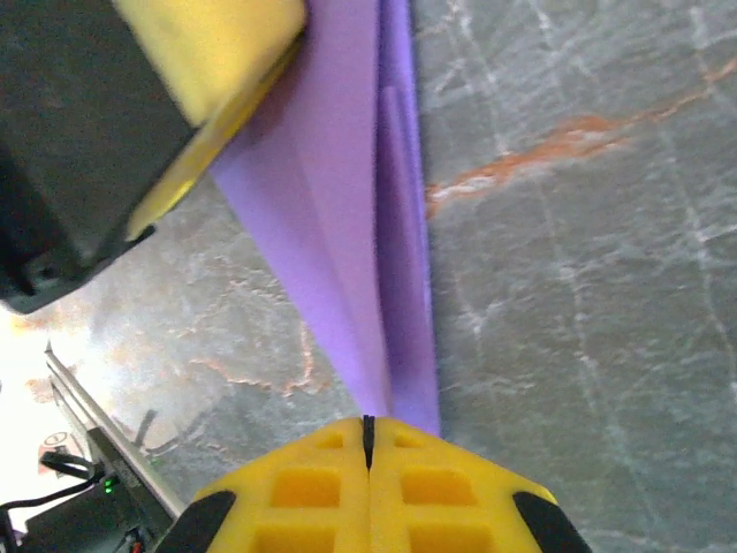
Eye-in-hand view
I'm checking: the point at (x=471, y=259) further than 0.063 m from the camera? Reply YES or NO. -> YES
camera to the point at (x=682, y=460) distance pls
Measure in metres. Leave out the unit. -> 0.067
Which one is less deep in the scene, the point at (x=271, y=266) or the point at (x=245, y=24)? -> point at (x=245, y=24)
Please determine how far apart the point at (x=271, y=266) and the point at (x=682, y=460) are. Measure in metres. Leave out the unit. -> 0.108
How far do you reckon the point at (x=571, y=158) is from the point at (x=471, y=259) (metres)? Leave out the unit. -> 0.026
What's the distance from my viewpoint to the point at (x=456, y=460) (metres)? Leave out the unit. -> 0.073
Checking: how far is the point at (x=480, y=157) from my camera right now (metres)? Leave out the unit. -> 0.080
